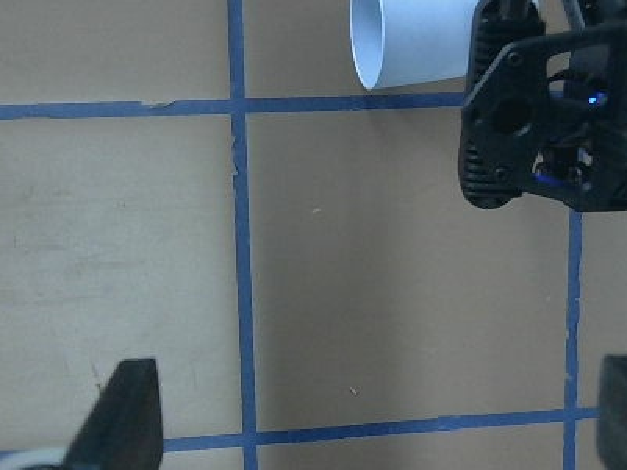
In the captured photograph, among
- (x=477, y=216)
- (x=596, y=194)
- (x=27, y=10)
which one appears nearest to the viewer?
(x=596, y=194)

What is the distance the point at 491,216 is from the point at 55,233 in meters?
0.302

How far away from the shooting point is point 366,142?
0.502 metres

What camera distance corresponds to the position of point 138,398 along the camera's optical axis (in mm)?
131

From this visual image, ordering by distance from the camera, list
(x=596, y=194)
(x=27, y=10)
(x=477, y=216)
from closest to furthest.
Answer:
(x=596, y=194) < (x=27, y=10) < (x=477, y=216)

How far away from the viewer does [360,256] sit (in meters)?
0.517

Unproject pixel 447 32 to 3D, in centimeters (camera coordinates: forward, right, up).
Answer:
(41.9, 7.8, 11.8)

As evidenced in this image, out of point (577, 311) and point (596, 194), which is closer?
point (596, 194)

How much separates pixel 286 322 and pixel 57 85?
0.223m

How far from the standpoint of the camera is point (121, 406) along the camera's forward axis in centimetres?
12.5

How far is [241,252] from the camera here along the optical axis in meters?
0.509

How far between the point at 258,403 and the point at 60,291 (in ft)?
0.523

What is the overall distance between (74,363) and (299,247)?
0.574 feet

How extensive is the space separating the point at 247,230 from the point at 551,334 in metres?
0.236

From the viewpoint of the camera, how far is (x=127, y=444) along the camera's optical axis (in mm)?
124

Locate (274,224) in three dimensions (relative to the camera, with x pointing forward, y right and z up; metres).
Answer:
(0.508, -0.027, 0.008)

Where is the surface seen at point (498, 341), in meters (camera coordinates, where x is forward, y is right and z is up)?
(0.539, 0.135, -0.078)

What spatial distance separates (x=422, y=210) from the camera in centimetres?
51.5

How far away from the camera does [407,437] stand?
0.547 metres

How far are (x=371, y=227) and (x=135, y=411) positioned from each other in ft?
1.293

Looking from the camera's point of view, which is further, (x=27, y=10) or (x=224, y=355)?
(x=224, y=355)

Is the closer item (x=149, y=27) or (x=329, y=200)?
(x=149, y=27)

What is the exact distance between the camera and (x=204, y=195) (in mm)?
500
